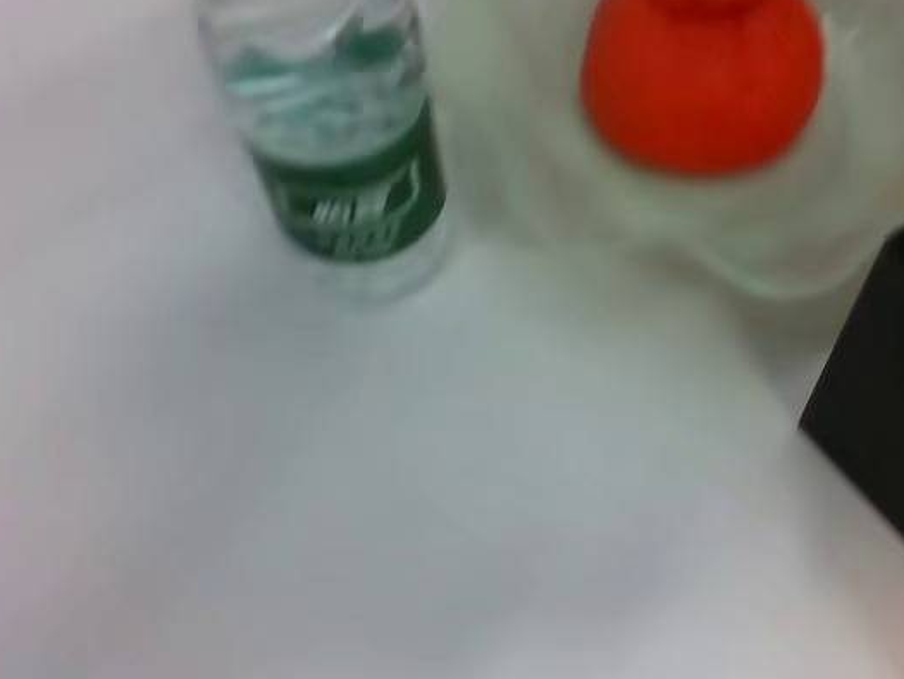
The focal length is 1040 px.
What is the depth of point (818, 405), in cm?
31.9
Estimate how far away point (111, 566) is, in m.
0.321
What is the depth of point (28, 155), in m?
0.401
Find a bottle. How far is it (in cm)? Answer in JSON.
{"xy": [305, 2], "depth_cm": 25.8}
